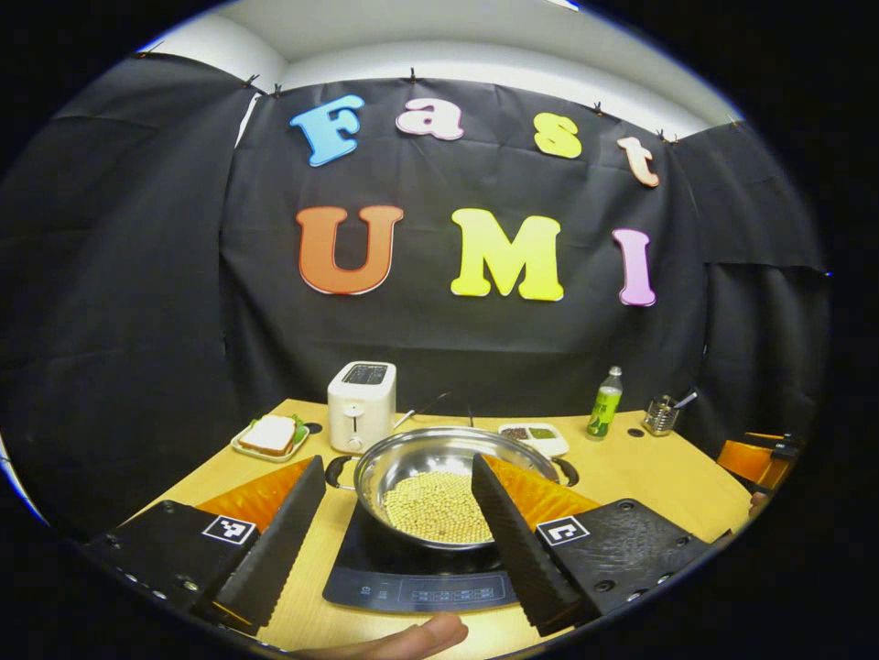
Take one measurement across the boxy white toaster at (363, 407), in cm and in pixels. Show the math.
True size ≈ 12.0 cm
Endpoints: (328, 407), (394, 407)
Apparent size = 394 − 328 = 66 px
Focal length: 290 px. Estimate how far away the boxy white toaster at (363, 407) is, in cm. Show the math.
Depth = focal length × true size ÷ apparent size = 290 × 12.0 ÷ 66 = 52.7 cm
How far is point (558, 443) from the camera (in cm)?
53.9
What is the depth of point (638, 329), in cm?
72.1
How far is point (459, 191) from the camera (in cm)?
73.6
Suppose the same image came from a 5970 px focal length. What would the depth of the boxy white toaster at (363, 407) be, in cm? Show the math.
Depth = focal length × true size ÷ apparent size = 5970 × 12.0 ÷ 66 = 1085.5 cm
